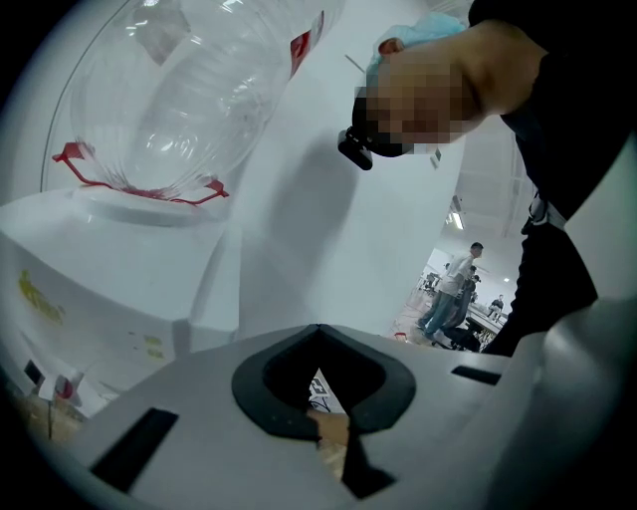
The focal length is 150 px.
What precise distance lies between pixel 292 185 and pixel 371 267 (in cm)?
43.0

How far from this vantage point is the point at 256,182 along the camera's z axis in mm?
299

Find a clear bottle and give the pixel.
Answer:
(190, 90)

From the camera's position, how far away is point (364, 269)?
0.57 m

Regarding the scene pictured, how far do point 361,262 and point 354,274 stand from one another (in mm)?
52

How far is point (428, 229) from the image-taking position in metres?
0.72

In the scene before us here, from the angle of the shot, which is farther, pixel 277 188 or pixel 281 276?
pixel 281 276

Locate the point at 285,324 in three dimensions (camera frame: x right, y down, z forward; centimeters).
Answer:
(-11.6, 24.2, 47.6)

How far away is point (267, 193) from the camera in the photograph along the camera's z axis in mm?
319

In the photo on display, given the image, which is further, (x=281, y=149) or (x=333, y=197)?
(x=333, y=197)

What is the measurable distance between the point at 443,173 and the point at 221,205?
3.361ft

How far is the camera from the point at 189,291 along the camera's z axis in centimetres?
8.3

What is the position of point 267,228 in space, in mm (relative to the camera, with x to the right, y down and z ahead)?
(-125, -59, 348)

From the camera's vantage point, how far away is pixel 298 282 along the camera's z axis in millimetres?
445

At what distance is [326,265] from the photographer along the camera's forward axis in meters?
0.47

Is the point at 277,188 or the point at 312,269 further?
the point at 312,269

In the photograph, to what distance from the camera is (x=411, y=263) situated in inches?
29.42

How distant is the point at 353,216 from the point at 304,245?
7.15 inches
